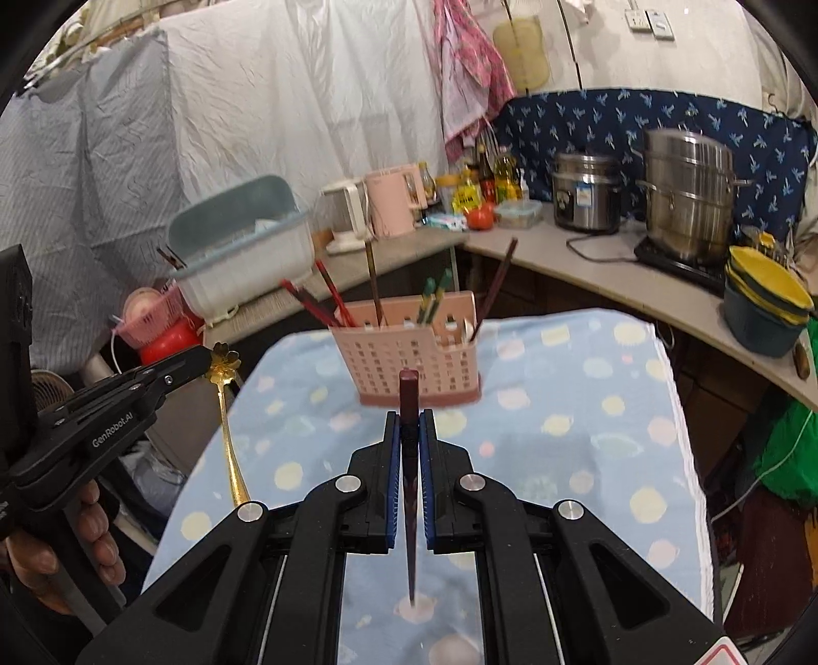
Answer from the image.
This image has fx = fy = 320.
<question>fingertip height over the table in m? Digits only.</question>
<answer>0.23</answer>
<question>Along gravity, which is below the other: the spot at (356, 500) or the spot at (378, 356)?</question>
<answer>spot at (378, 356)</answer>
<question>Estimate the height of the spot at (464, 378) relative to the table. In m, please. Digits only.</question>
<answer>0.04</answer>
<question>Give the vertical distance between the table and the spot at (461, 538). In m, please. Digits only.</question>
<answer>0.26</answer>
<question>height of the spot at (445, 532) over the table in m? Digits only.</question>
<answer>0.26</answer>
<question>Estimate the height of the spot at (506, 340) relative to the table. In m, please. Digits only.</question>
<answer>0.00</answer>
